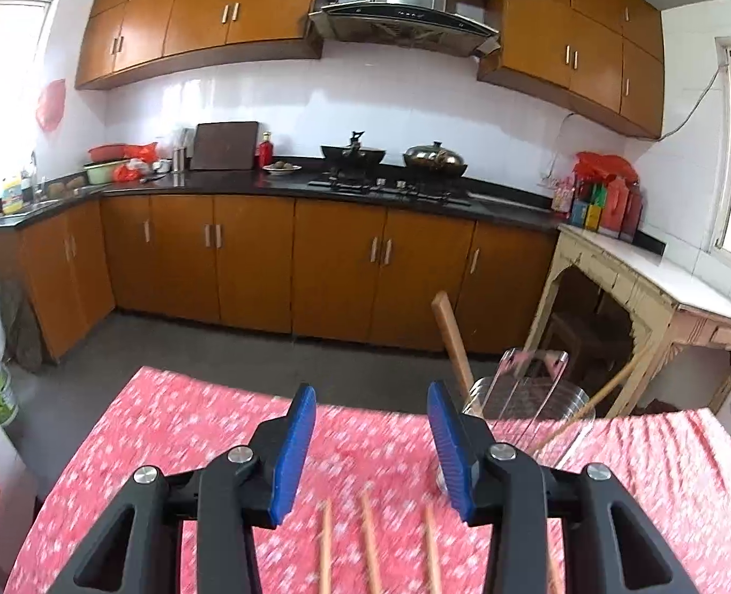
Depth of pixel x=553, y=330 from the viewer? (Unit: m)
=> 1.24 metres
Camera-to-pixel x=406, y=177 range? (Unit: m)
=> 1.58 metres
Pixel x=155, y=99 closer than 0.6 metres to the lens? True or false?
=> false
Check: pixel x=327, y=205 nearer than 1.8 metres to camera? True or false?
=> true
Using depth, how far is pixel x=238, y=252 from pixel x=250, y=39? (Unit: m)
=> 1.05 metres
